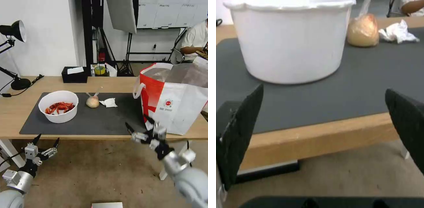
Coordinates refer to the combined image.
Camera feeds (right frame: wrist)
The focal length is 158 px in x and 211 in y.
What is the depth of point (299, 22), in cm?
20.0
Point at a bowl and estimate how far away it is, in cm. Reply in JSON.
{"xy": [292, 38], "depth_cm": 21.0}
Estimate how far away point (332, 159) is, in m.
1.16
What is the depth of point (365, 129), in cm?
19.2
